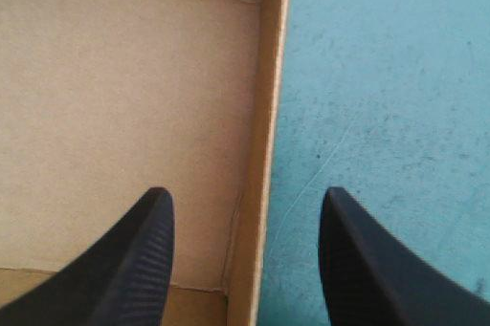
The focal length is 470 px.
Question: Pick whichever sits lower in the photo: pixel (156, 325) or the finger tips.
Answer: pixel (156, 325)

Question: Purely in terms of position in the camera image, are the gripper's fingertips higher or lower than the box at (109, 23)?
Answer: lower

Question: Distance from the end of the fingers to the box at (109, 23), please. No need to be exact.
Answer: around 20 cm

